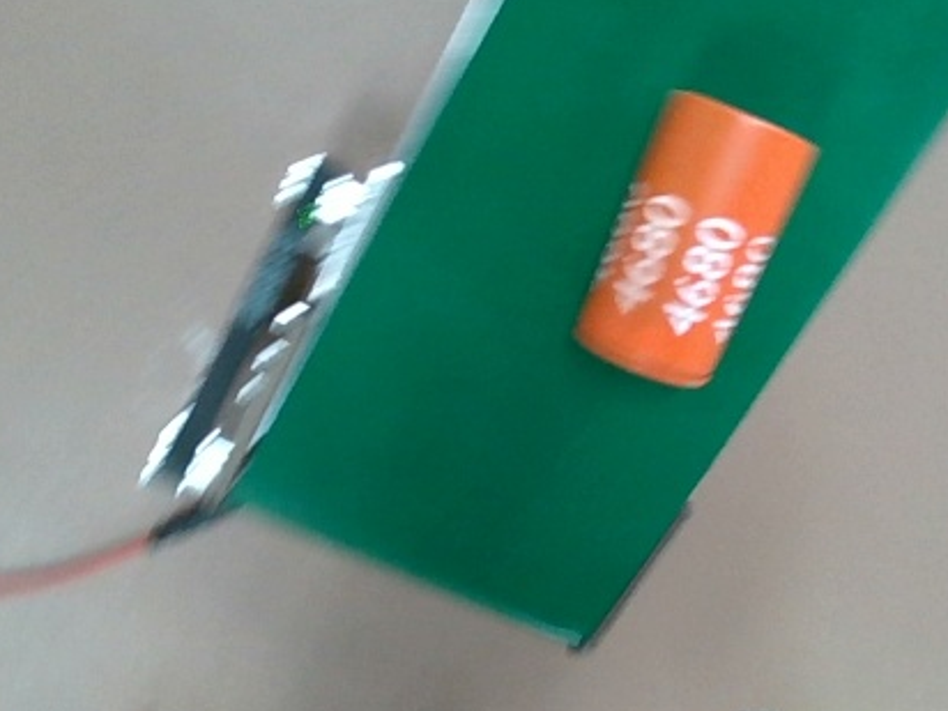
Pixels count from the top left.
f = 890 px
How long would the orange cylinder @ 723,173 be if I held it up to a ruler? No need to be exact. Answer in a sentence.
Physically, the orange cylinder @ 723,173 is about 8 centimetres in length.
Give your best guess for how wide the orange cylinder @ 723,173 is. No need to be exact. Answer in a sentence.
The physical width of the orange cylinder @ 723,173 comes out to 5 centimetres.
